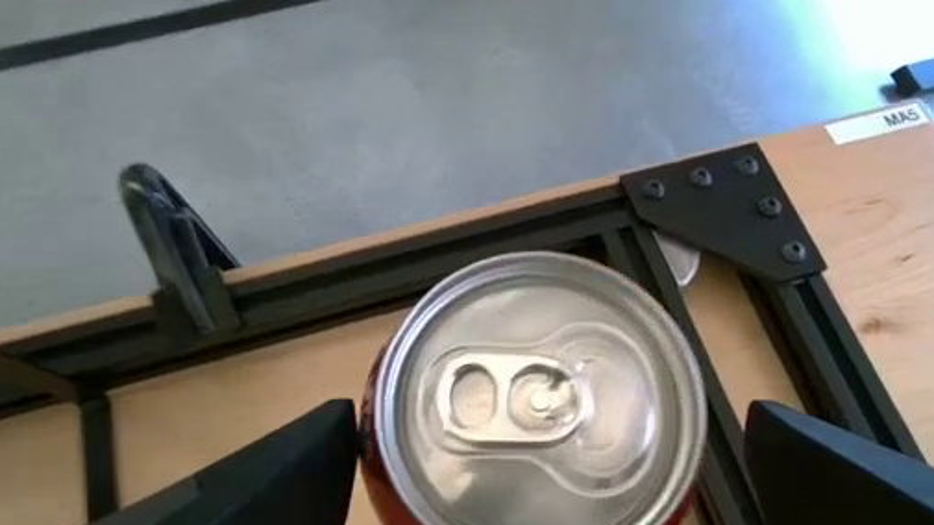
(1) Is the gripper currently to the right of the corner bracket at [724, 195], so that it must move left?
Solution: no
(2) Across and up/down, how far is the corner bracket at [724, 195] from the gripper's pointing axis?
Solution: Move 75 mm right and 25 mm up.
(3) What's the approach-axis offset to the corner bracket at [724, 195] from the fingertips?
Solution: 137 mm in the pointing direction.
